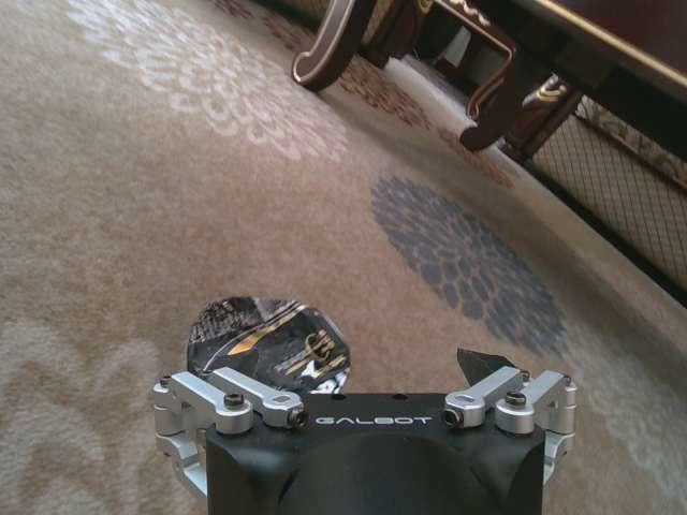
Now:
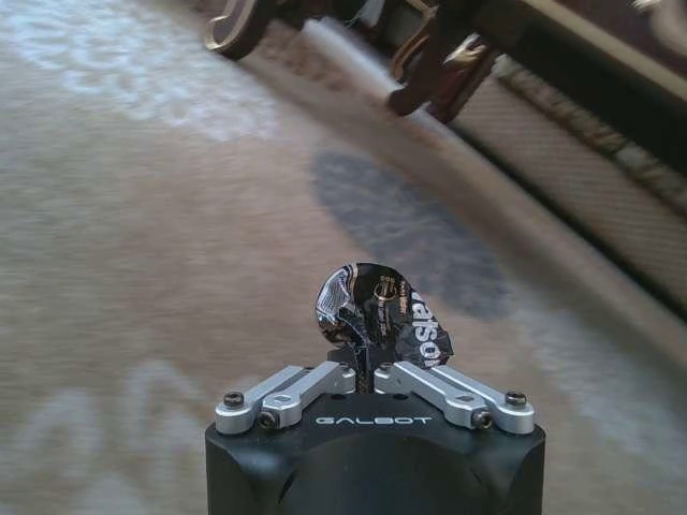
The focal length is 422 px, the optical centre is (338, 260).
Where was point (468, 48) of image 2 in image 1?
[548, 89]
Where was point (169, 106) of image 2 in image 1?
[249, 127]
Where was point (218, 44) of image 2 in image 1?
[302, 77]
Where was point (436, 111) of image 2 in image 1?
[511, 150]
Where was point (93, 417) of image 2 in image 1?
[153, 364]
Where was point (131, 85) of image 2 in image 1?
[221, 107]
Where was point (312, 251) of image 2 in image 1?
[362, 263]
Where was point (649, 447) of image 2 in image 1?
out of view
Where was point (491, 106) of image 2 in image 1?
[570, 147]
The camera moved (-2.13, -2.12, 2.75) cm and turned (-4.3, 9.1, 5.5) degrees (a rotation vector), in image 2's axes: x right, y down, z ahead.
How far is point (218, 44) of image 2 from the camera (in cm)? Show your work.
In image 1: (302, 77)
Lens distortion: small
Without the rotation = (302, 77) rotated by (4.3, -9.1, -5.5) degrees = (210, 40)
Shift in x = 210 - 218 = -8 px, too small to triangulate
Estimated depth ~ 73.9 cm
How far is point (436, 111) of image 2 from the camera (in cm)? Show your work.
In image 1: (511, 150)
Lens distortion: small
Without the rotation = (511, 150) rotated by (4.3, -9.1, -5.5) degrees = (428, 109)
Shift in x = 428 - 436 = -8 px, too small to triangulate
Estimated depth ~ 162.5 cm
